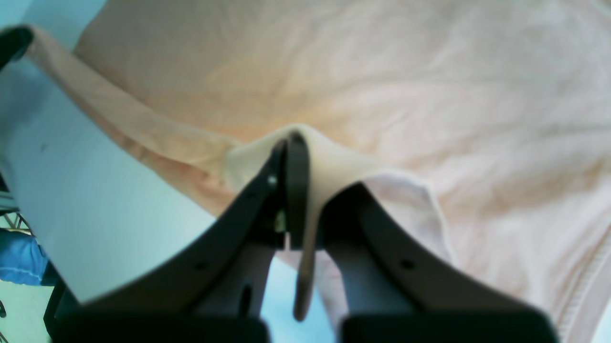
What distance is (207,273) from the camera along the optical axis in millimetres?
55

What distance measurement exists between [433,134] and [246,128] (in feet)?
0.514

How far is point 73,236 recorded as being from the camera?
0.316 meters

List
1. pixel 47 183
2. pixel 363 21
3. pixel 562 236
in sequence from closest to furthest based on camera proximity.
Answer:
pixel 562 236 < pixel 363 21 < pixel 47 183

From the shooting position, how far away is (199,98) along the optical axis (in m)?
0.274

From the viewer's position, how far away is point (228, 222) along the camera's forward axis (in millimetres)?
72

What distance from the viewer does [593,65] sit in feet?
0.547

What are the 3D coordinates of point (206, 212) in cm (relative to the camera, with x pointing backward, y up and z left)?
(-24.8, -3.8, 9.4)

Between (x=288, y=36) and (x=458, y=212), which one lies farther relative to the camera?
(x=288, y=36)

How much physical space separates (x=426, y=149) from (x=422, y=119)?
2.3 centimetres

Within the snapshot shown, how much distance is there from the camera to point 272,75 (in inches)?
9.65

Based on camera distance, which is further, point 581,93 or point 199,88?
point 199,88

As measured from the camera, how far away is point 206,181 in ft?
0.828

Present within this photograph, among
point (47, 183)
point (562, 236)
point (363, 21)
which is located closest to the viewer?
point (562, 236)

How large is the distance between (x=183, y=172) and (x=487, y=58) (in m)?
0.280

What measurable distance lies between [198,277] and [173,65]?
0.319m

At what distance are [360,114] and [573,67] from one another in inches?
5.58

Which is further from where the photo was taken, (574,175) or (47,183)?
(47,183)

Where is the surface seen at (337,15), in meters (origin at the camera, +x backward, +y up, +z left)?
(-0.240, 0.144, -0.029)

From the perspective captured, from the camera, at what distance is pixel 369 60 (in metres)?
0.214

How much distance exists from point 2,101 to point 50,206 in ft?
0.872

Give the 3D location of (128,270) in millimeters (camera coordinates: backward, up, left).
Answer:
(-275, -105, 188)

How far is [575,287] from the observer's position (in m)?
0.149
